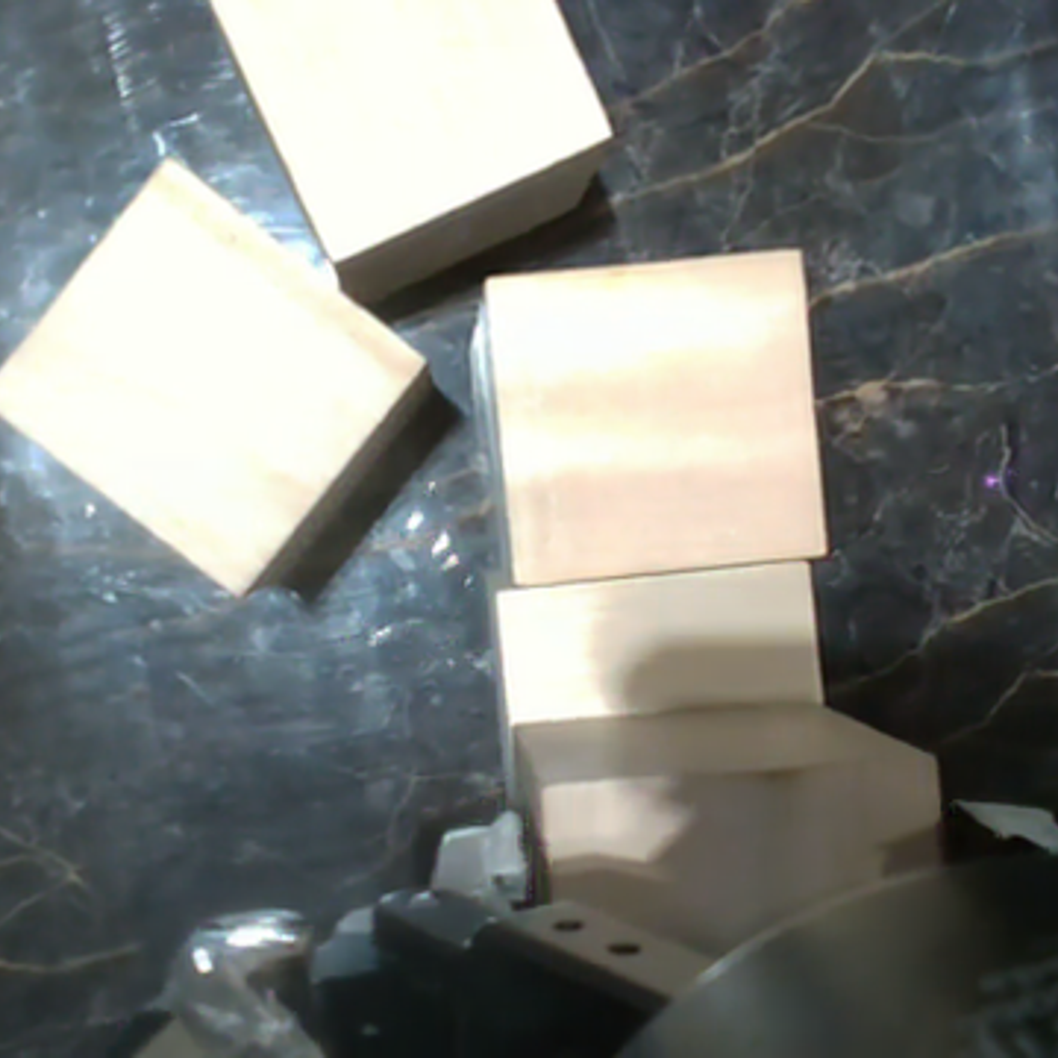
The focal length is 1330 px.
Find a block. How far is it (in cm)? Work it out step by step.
Position in the image: (204, 380)
Edge pixels: (75, 278), (345, 491)
Apparent span = sqrt((345 - 75)^2 + (491 - 278)^2) = 344 px
True span ≈ 6.7 cm
Depth = focal length * true span / apparent span = 1330 * 6.7 / 344 = 25.9 cm
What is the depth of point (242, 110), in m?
0.314
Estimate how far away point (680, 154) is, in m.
0.321
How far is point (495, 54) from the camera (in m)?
0.261
